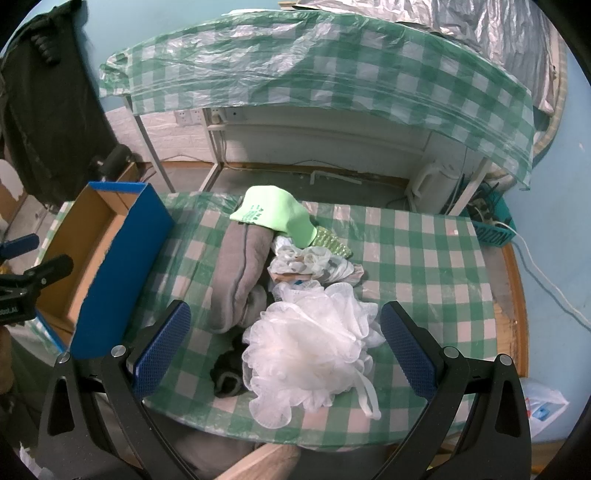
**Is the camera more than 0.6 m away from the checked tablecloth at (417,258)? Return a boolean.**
false

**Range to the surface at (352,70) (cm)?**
Its depth is about 27.4 cm.

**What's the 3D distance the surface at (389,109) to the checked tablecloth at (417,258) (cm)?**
Approximately 26.3 cm.

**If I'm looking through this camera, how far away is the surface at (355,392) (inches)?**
It's roughly 9.7 in from the lens.

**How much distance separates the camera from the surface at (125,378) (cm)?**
Estimated at 5.0 cm.

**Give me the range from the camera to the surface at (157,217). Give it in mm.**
355 mm, roughly.

